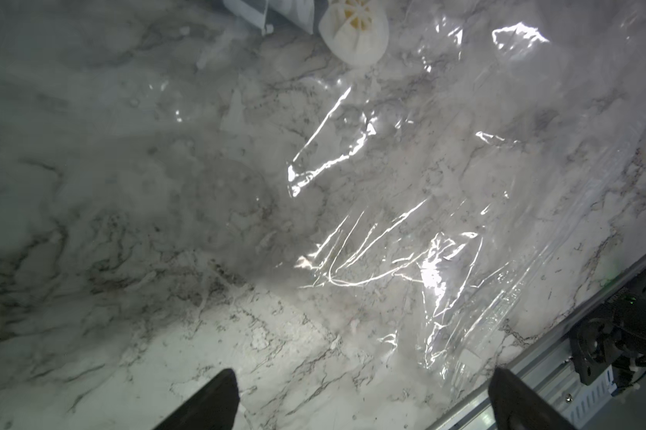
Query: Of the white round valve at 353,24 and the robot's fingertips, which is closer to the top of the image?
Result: the white round valve at 353,24
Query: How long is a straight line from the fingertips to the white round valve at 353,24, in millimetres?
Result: approximately 207 millimeters
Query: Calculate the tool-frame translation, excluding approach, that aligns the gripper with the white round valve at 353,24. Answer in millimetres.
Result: left by 5 millimeters, up by 129 millimeters
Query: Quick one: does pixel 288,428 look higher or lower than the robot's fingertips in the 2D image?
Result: lower
